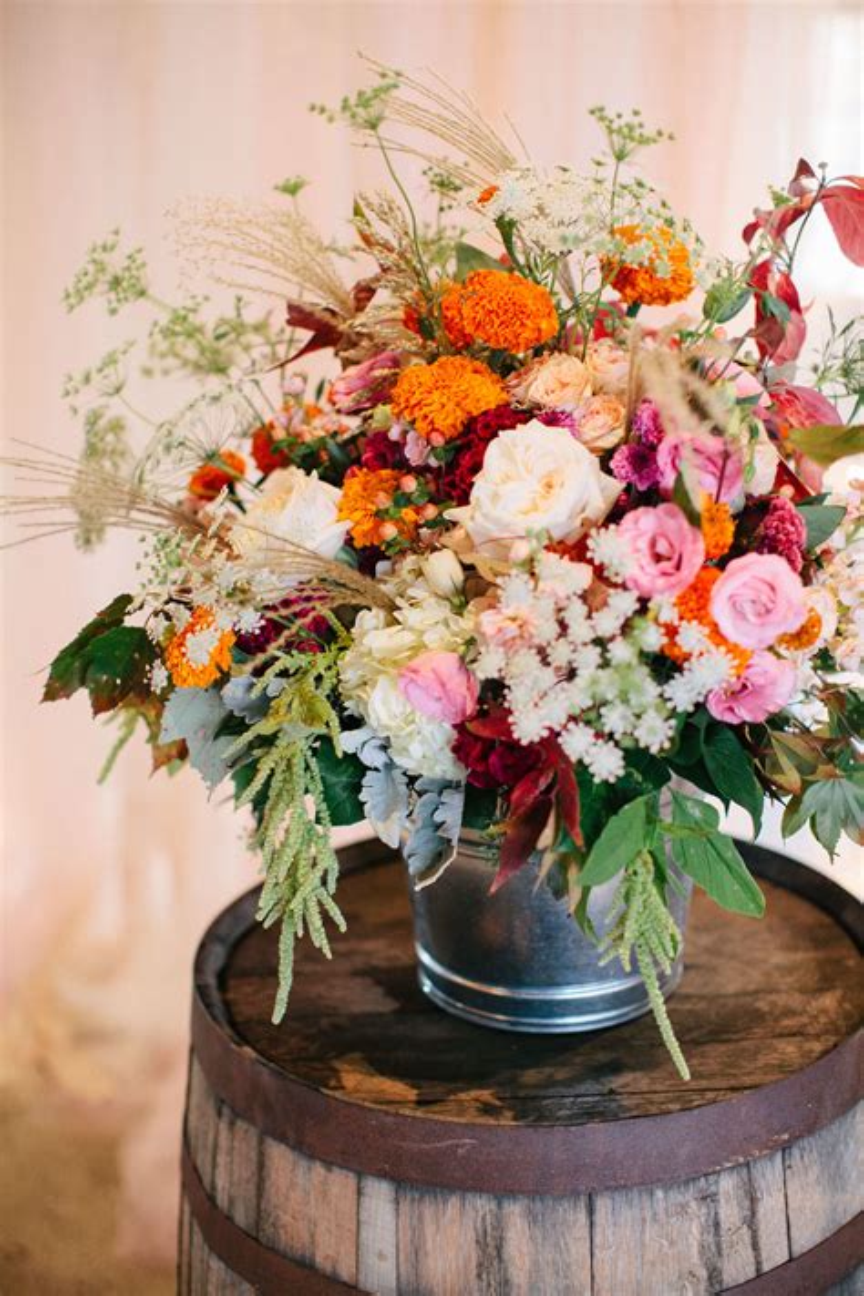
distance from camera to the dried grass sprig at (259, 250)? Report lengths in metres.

Depth: 1.442 m.

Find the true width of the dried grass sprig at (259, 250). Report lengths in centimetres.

6.7 cm or so.

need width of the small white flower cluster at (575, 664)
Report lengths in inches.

I'd put it at 5.1 in.

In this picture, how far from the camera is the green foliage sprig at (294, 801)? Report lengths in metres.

It's about 1.233 m away.

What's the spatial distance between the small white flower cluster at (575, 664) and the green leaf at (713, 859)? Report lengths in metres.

They're about 0.156 m apart.

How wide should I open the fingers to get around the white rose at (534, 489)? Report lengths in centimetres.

roughly 9.4 cm

